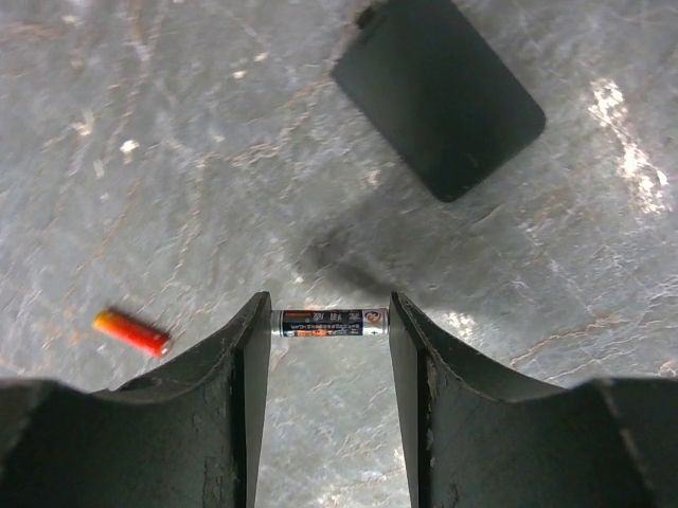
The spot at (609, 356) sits 13.5 cm from the camera.
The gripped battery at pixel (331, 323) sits 14.9 cm from the camera.
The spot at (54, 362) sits 26.5 cm from the camera.
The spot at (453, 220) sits 13.7 cm from the camera.
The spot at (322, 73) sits 13.4 cm from the camera.
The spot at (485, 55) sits 11.2 cm from the camera.
